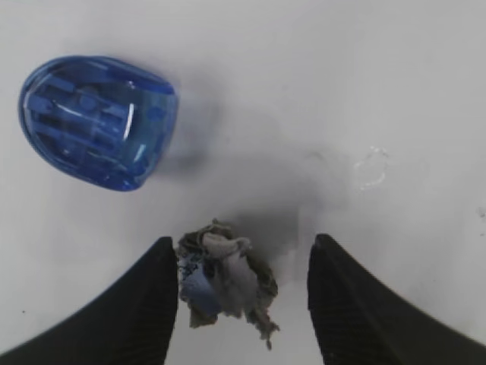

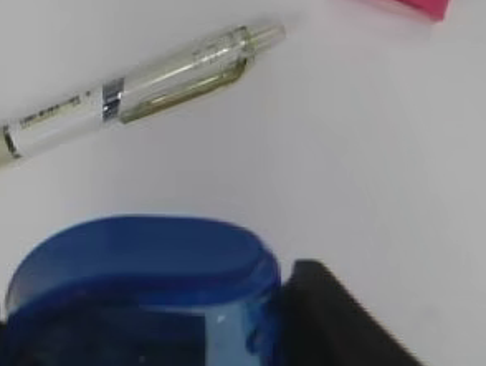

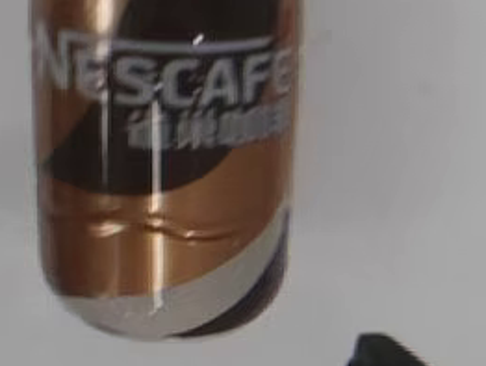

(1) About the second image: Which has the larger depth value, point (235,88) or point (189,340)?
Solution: point (235,88)
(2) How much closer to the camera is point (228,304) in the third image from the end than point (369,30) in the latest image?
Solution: 0.12 m
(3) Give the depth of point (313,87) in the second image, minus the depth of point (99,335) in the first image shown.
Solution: 0.20 m
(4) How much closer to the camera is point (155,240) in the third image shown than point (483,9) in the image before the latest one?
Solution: 0.09 m
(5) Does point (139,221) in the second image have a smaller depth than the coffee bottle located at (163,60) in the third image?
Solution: yes
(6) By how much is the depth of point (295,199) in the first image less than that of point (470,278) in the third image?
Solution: 0.13 m
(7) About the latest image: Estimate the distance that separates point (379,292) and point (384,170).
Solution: 0.04 m
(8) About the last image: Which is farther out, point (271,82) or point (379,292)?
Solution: point (379,292)
